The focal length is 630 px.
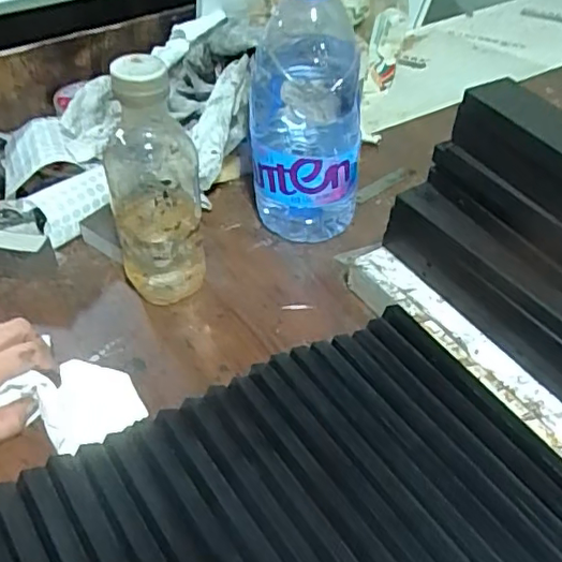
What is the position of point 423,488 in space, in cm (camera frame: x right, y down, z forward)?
(9.4, 13.7, 40.6)

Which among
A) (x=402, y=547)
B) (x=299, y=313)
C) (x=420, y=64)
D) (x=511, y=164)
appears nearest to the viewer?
(x=402, y=547)

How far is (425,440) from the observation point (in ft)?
1.403

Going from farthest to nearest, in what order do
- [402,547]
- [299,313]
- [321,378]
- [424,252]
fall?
1. [299,313]
2. [424,252]
3. [321,378]
4. [402,547]

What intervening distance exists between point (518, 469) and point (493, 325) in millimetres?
115

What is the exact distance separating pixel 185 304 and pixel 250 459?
0.628ft

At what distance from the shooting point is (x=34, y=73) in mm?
775

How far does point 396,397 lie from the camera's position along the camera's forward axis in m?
0.452

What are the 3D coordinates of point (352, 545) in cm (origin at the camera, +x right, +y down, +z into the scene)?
(4.4, 16.5, 38.3)

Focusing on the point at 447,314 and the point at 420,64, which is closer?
the point at 447,314

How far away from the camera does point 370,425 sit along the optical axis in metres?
0.438

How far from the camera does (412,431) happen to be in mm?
433

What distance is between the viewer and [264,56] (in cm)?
53.9

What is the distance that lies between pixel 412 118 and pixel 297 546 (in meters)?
0.555

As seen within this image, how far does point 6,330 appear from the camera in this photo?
494 mm

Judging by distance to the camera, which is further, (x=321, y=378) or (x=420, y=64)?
(x=420, y=64)

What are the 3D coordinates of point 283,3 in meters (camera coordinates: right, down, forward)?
(0.003, -0.216, 0.504)

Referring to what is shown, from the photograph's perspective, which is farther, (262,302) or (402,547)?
(262,302)

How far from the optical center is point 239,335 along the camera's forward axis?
0.562 meters

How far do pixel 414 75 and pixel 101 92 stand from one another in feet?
1.384

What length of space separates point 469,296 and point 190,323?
243mm

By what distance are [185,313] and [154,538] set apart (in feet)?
0.745

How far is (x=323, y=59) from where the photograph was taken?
0.512m
